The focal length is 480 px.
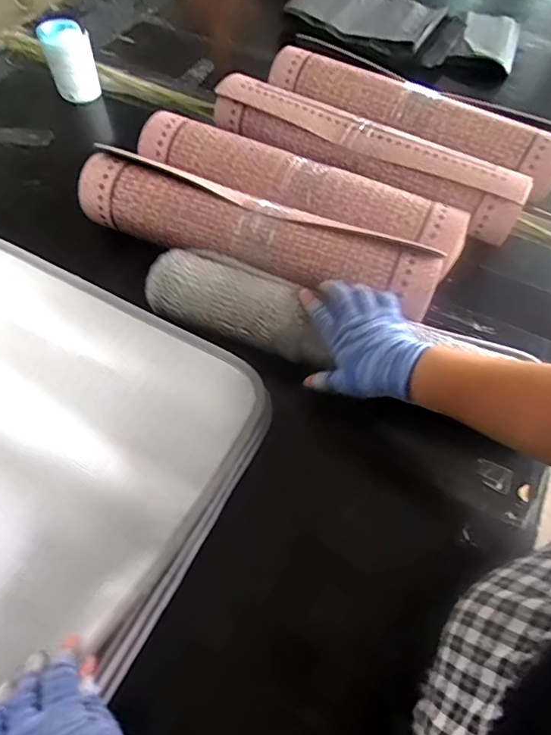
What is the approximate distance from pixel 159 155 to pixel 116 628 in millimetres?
632

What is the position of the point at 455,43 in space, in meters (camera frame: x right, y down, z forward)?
(0.409, -0.739, 1.074)

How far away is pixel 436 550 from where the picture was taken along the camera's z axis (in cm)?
53.5

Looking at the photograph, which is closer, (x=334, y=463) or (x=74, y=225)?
(x=334, y=463)

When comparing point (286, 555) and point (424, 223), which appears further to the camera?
point (424, 223)

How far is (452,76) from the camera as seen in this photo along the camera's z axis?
43.05 inches

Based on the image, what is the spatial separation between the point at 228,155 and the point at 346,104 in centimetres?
27.4

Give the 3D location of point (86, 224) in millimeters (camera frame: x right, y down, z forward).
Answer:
(-292, -221, 729)

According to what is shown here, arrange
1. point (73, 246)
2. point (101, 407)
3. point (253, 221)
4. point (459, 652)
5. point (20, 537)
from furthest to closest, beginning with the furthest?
point (73, 246) > point (253, 221) > point (101, 407) > point (20, 537) > point (459, 652)

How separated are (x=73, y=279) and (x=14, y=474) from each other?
0.894 ft

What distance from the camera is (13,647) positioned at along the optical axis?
16.64 inches

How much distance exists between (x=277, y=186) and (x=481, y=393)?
0.420 metres

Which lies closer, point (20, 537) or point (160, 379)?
point (20, 537)

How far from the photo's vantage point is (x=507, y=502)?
0.556 metres

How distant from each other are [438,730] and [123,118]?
1.079 m

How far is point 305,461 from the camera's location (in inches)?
22.51

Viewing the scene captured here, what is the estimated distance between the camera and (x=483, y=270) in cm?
74.9

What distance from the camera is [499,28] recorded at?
1.185 meters

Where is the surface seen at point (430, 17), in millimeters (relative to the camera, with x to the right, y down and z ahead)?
(363, -825, 1105)

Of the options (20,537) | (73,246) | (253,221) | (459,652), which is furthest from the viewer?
(73,246)

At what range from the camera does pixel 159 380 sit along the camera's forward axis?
22.05 inches

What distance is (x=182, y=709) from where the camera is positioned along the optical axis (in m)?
0.455

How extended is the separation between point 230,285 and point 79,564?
0.344 metres
